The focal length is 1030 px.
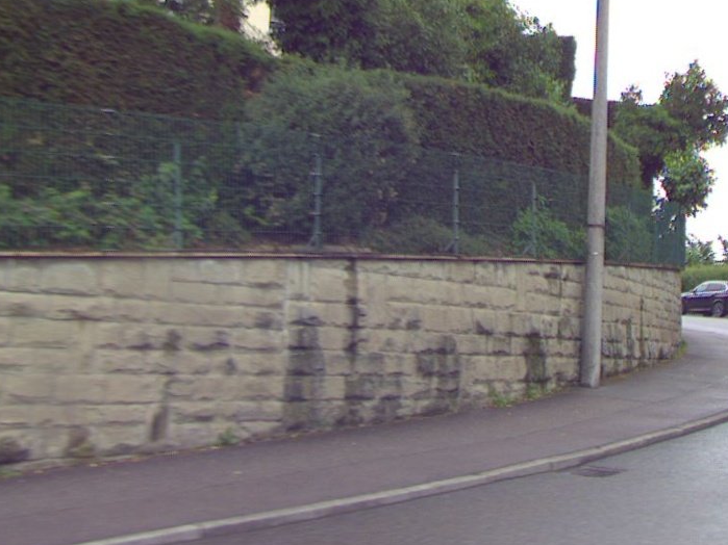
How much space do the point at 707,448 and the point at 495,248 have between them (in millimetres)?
4847

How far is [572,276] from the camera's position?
51.7 ft

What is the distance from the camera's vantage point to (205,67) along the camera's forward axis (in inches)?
421

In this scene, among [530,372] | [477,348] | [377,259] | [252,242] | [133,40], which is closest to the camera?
[133,40]

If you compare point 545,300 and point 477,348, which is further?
point 545,300

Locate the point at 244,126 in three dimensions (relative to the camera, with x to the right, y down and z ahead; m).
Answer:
(-1.28, -1.50, 10.88)

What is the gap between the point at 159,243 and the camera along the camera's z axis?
9.81 metres

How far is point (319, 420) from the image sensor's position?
431 inches

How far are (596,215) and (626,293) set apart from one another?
3.04 meters

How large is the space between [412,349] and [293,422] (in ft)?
6.68

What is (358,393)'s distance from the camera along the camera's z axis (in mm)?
11462

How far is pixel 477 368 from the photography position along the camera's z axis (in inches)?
519

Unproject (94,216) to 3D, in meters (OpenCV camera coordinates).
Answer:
(-2.52, -0.50, 9.51)

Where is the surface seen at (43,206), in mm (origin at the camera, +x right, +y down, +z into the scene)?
(-2859, -564, 9080)

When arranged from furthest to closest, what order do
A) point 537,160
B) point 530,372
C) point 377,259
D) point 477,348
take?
point 537,160 → point 530,372 → point 477,348 → point 377,259

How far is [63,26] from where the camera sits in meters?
9.53

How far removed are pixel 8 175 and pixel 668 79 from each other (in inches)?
673

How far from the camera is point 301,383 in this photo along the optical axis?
1083 cm

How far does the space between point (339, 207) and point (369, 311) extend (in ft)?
3.92

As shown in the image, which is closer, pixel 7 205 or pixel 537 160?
pixel 7 205

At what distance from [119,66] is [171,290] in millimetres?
2189

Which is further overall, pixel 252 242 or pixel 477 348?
pixel 477 348

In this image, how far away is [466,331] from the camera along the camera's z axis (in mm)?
13115
